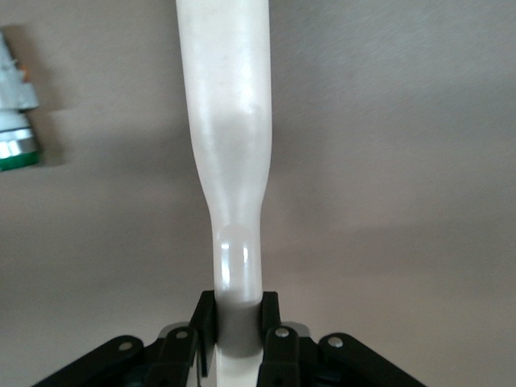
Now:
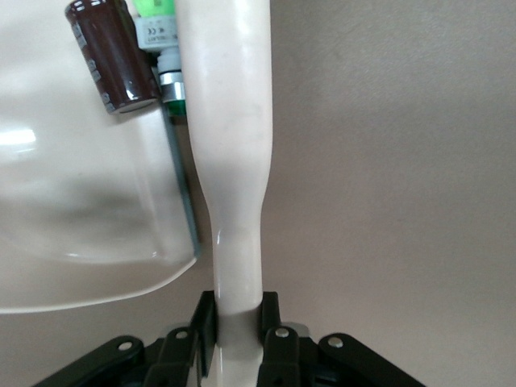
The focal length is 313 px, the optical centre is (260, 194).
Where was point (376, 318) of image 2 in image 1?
[55, 363]
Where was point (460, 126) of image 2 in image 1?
[92, 223]
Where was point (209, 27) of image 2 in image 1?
moved
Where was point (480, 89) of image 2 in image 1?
[102, 196]
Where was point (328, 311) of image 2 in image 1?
[14, 355]
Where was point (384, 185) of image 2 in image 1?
[39, 262]
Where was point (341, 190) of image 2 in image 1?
[4, 262]
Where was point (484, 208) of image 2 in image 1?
[125, 288]
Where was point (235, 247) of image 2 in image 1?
moved
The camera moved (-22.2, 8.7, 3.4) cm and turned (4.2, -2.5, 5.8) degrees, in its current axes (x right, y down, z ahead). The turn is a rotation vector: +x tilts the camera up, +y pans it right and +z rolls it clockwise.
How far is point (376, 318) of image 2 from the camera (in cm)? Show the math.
Same point in image 1: (55, 363)
Lens distortion: small
With the camera's turn undone = (55, 363) rotated by (-4.2, 2.5, -5.8) degrees = (85, 409)
Shift in x = 85 - 376 = -291 px
Pixels from centre = 85 - 260 = -175 px
Depth = (focal length * move right - pixels from centre * move ahead) / shift = (313 * (-22.2) - (-175) * 3.4) / (-291) = (-6948.6 - (-595)) / (-291) = -6353.6 / (-291) = 21.8 cm
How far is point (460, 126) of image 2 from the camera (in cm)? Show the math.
Same point in image 1: (92, 223)
Lens distortion: small
With the camera's turn undone = (92, 223) rotated by (-4.2, 2.5, -5.8) degrees = (112, 261)
Shift in x = 112 - 460 = -348 px
Pixels from centre = 112 - 260 = -148 px
Depth = (focal length * move right - pixels from centre * move ahead) / shift = (313 * (-22.2) - (-148) * 3.4) / (-348) = (-6948.6 - (-503.2)) / (-348) = -6445.4 / (-348) = 18.5 cm
